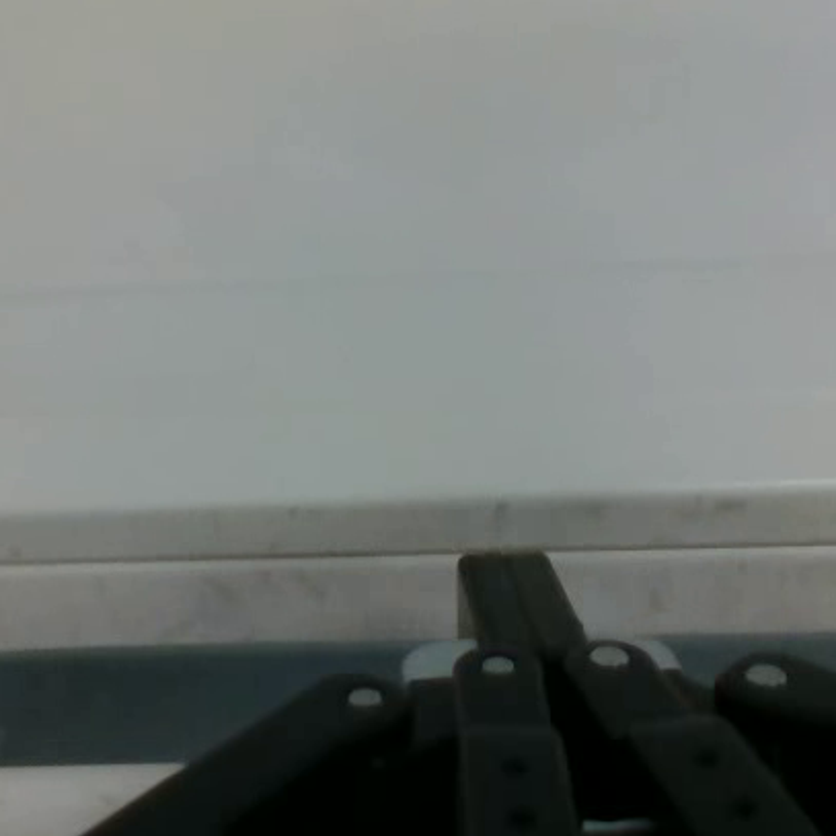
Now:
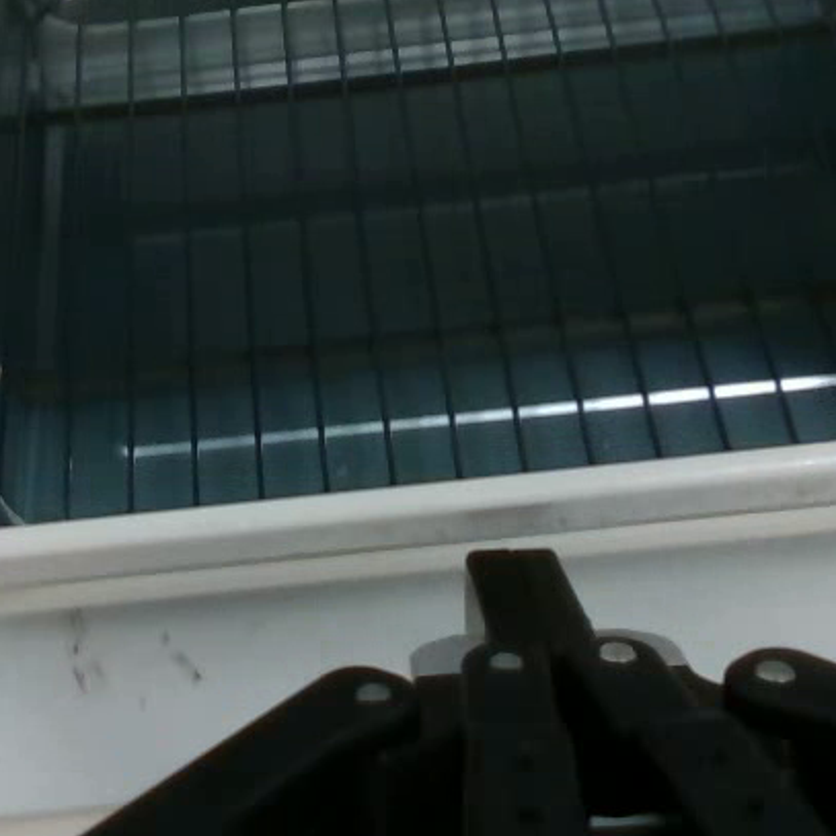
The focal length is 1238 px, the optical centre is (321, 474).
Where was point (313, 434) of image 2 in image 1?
hidden
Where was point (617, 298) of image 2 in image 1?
hidden
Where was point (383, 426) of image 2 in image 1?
hidden
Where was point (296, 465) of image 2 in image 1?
hidden
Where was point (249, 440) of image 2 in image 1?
hidden
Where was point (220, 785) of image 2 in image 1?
on the gripper
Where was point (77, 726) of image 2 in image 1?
out of view
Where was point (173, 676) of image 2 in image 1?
out of view
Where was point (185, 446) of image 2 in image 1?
hidden
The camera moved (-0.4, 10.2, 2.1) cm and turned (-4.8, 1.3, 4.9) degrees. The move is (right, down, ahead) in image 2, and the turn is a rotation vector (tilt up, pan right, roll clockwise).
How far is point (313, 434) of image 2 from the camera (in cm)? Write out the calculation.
In image 1: hidden, so can't triangulate
Depth by eye ≈ 46.7 cm
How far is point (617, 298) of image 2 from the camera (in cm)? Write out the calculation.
In image 1: hidden, so can't triangulate
Depth by eye ≈ 48.4 cm
